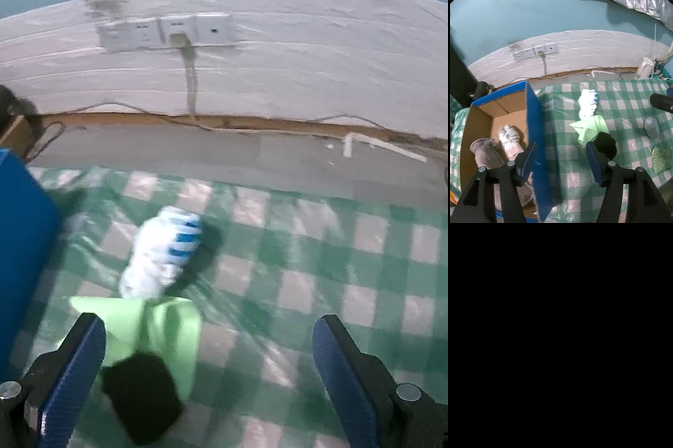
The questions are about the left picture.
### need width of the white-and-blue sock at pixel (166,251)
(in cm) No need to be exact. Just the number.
5

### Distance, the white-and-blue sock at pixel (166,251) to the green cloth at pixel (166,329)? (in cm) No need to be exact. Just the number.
6

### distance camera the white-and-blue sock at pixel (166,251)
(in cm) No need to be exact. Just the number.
29

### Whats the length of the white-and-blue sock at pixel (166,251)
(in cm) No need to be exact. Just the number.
8

